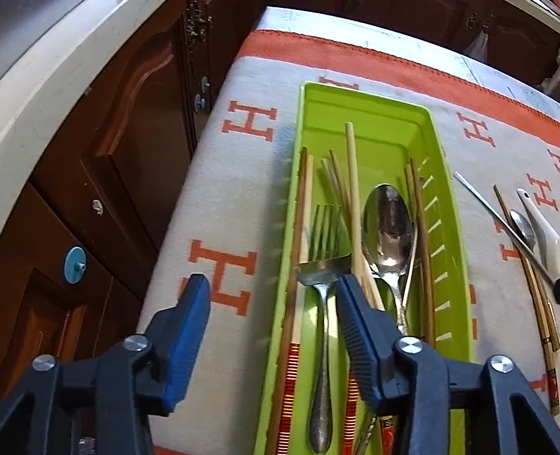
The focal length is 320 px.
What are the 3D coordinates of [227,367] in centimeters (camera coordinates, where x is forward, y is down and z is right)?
(18.3, 8.7, -3.2)

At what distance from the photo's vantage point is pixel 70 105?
0.19m

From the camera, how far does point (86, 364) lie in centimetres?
7.3

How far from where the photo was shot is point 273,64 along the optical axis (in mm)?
333

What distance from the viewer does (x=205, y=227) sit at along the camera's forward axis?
0.23m

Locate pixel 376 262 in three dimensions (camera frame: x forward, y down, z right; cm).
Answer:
(20.4, 2.4, 6.3)

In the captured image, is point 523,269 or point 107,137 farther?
point 107,137

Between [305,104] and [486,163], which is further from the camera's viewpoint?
[486,163]

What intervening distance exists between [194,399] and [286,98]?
276 mm

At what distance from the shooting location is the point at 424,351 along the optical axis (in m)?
0.07

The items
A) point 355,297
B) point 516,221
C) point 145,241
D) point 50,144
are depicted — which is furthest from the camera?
point 145,241

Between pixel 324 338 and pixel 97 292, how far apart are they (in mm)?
265

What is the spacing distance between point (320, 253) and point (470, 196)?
17.1 cm

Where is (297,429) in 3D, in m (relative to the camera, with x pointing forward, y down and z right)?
(0.167, 0.123, 0.012)

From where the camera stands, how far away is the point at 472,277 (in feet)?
0.76

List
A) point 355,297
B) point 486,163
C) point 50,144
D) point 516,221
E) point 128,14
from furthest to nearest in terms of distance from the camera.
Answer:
point 486,163
point 516,221
point 128,14
point 50,144
point 355,297

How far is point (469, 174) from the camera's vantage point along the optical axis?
28.6cm

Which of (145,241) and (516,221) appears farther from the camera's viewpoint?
(145,241)

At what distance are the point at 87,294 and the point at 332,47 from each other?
421 mm

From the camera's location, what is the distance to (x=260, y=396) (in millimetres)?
177

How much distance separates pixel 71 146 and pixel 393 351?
27.9 centimetres

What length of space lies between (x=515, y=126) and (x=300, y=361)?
42.4 centimetres

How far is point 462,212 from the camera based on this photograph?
0.858ft
